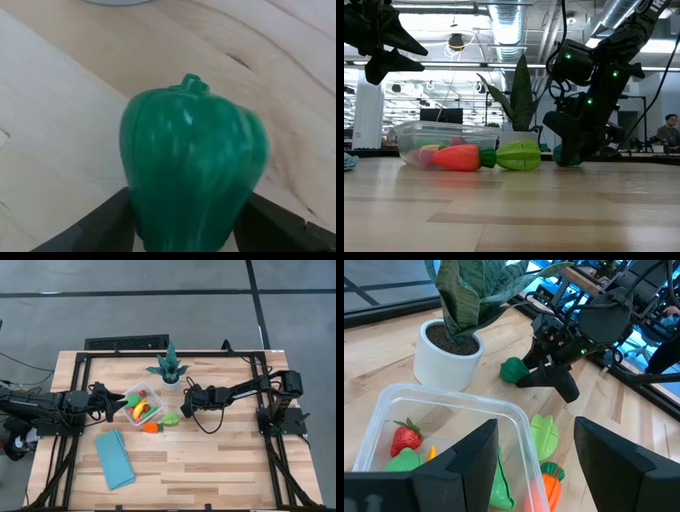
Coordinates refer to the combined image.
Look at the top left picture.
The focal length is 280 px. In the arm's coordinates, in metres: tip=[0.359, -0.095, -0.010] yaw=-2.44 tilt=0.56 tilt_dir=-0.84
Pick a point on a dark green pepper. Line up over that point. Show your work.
Dark green pepper: at (189, 176)
Spot straight below the gripper: (184, 196)
Error right in the image ≈ -0.001 m
Error up in the image ≈ 0.005 m
Image right, in the arm's axes = (cos(yaw), sin(yaw)) = (cos(-2.44), sin(-2.44)) = (-0.764, -0.645)
Image up, in the arm's axes = (-sin(yaw), cos(yaw)) = (0.645, -0.764)
Move = error right × image right + error up × image up = -0.001 × (-0.764, -0.645) + 0.005 × (0.645, -0.764) = (0.004, -0.003) m
Target = tip + move = (0.359, -0.095) + (0.004, -0.003) = (0.363, -0.098) m
Length of the move = √(0.004² + (-0.003)²) = 0.005 m
Lined up already (within 0.02 m)? 0.005 < 0.02, so yes
